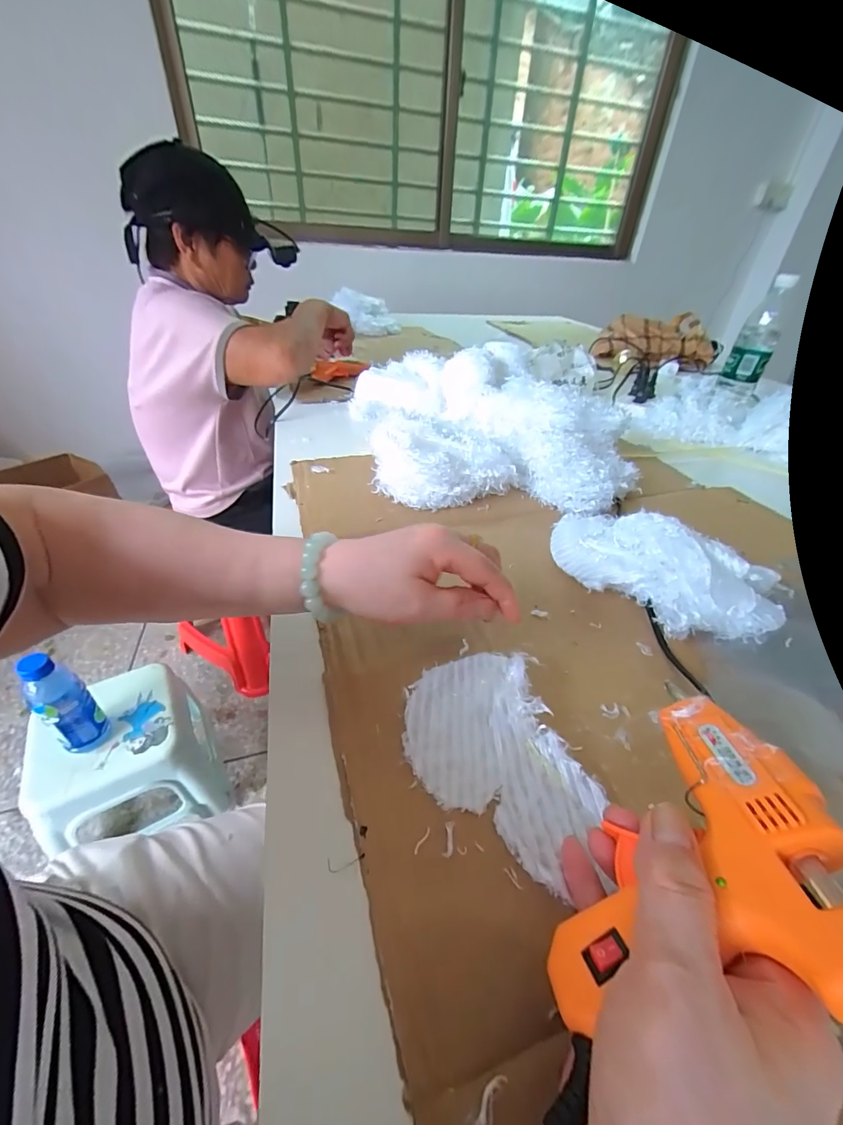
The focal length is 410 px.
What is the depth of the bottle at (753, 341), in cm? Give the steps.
Edges: (792, 273), (733, 391)
Physical span ~ 24.0 cm
Apparent span = sqrt((792 - 733)**2 + (391 - 273)**2) = 132 px
Depth = focal length * physical span / apparent span = 410 * 24.0 / 132 = 74.5 cm
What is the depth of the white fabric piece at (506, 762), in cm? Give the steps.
Edges: (428, 670), (567, 901)
Physical span ~ 15.5 cm
Apparent span = sqrt((567 - 428)**2 + (901 - 670)**2) = 270 px
Depth = focal length * physical span / apparent span = 410 * 15.5 / 270 = 23.5 cm
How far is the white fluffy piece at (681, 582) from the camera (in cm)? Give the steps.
Edges: (560, 519), (775, 631)
Physical span ~ 20.4 cm
Apparent span = sqrt((775 - 560)**2 + (631 - 519)**2) = 242 px
Depth = focal length * physical span / apparent span = 410 * 20.4 / 242 = 34.6 cm
